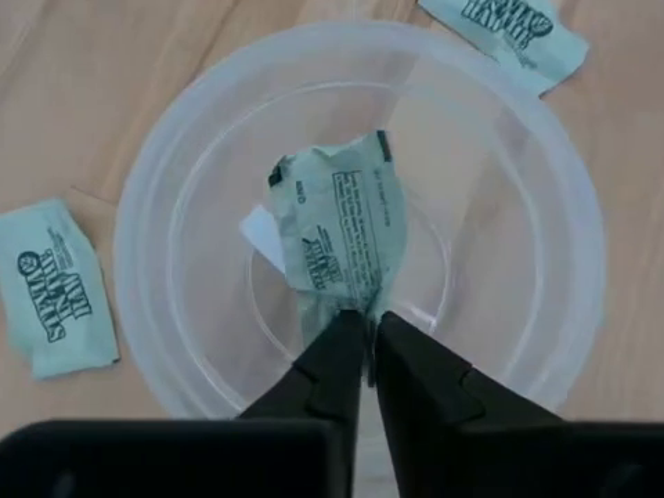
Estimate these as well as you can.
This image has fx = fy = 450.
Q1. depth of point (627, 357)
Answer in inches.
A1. Somewhere near 5.7 in.

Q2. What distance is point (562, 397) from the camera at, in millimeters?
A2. Around 141 mm.

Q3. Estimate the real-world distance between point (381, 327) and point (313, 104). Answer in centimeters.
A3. It comes to 9.6 cm.

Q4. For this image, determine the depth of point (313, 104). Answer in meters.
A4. Roughly 0.161 m from the viewpoint.

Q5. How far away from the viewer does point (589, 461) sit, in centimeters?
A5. The depth is 3.5 cm.

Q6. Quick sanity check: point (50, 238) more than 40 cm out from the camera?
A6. No

